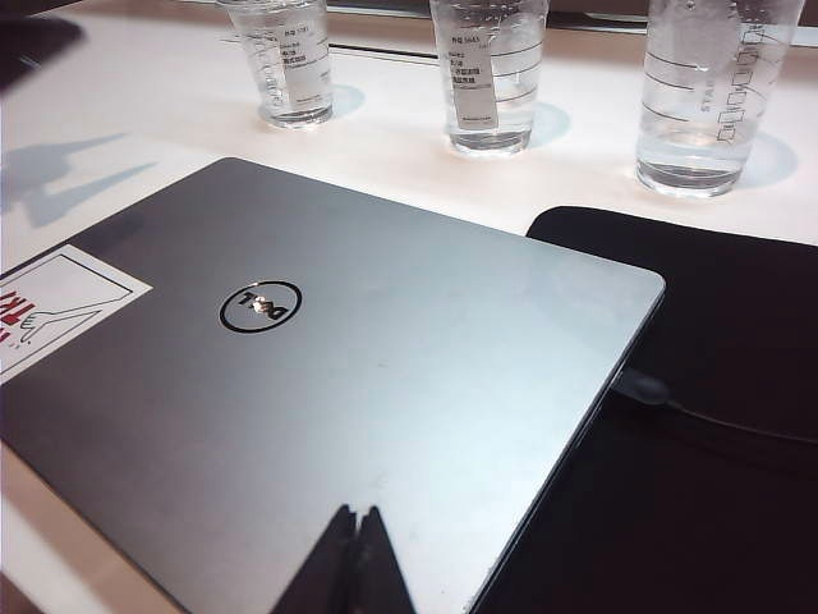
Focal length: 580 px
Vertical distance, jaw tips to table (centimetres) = 10.6
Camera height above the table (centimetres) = 19.4
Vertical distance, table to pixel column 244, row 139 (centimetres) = 0.0
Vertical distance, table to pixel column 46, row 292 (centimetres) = 1.9
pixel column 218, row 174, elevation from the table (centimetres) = 2.2
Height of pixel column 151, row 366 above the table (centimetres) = 1.9
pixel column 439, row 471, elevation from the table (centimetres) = 1.9
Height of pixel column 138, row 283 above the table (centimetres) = 2.0
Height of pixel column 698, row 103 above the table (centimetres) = 6.1
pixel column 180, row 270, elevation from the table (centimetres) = 2.0
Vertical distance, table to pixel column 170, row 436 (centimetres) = 1.9
